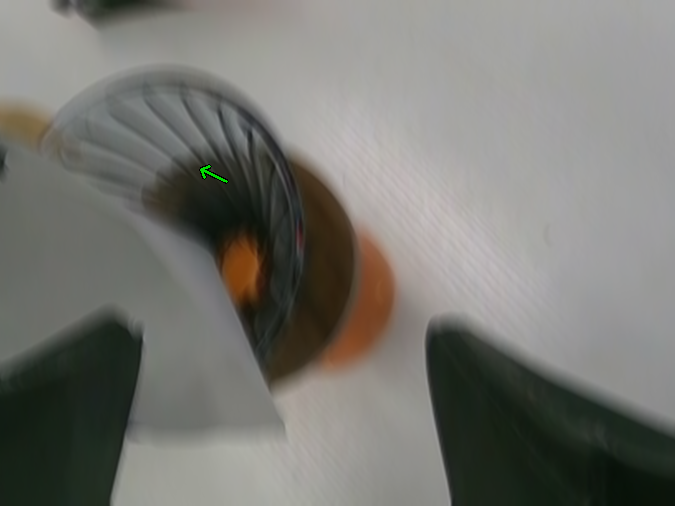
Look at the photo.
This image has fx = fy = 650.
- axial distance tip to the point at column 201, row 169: 3.8 in
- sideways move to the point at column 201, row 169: 1.3 in to the left
